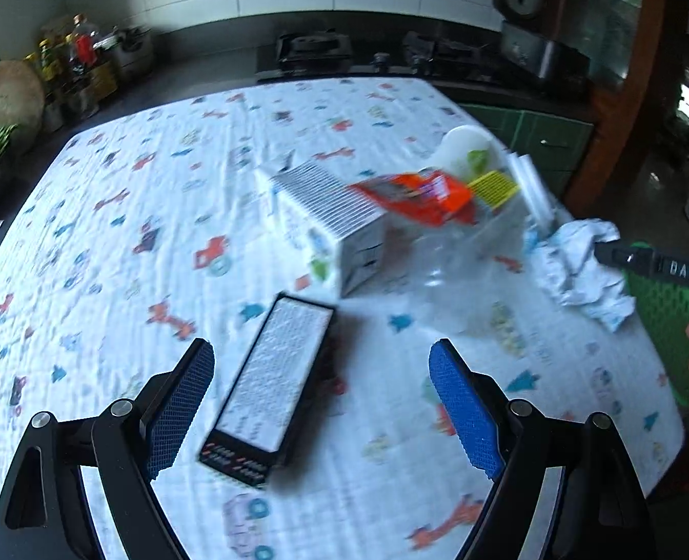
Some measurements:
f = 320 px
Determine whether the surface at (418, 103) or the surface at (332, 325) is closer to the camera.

the surface at (332, 325)

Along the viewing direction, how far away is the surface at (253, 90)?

about 19.6 inches

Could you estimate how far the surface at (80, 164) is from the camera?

about 14.1 inches

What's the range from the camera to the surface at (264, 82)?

about 22.4 inches

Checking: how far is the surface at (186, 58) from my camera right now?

about 30.7 inches

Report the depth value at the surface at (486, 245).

about 11.0 inches

